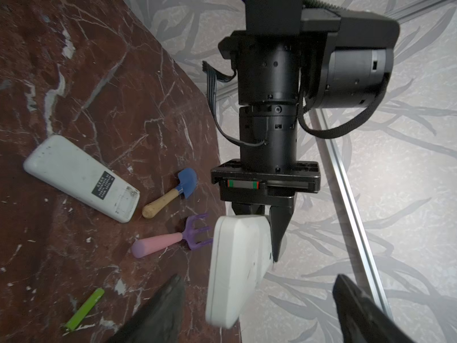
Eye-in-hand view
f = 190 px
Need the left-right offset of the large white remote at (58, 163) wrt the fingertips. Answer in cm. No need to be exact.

Left 23 centimetres.

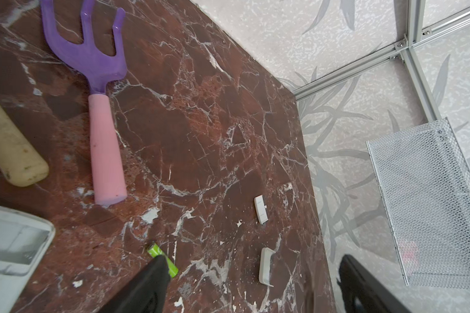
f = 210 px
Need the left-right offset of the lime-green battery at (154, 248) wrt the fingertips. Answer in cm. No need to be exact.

Left 11 centimetres.

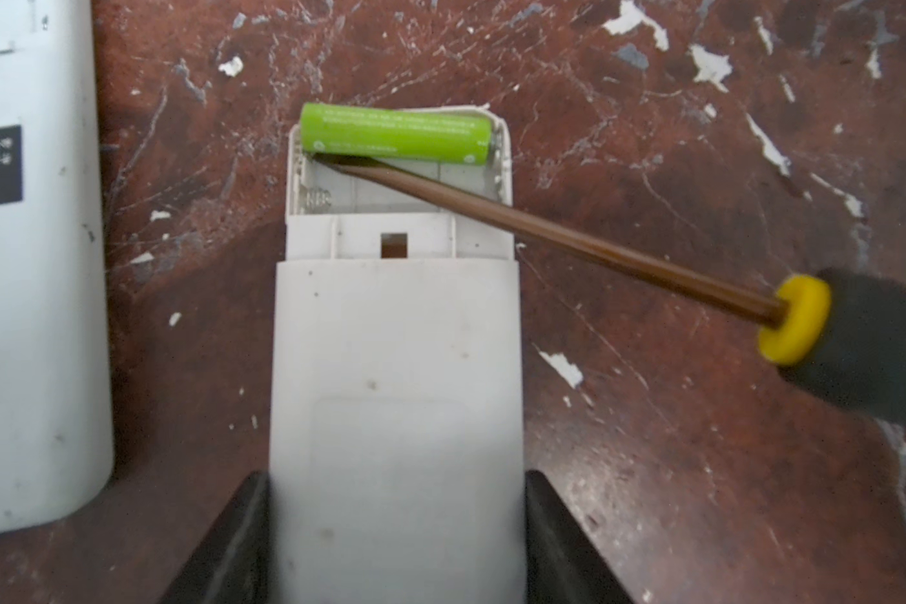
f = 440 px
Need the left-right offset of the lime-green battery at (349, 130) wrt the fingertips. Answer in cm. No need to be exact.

Left 1 centimetre.

